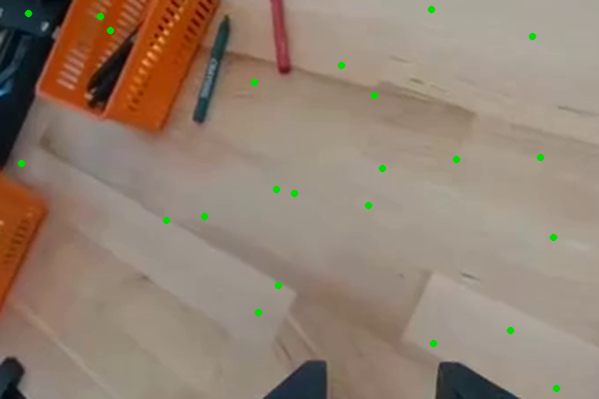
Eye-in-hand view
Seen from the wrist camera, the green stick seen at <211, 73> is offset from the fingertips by 108 millimetres to the left.
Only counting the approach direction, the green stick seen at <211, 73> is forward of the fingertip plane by 379 millimetres.
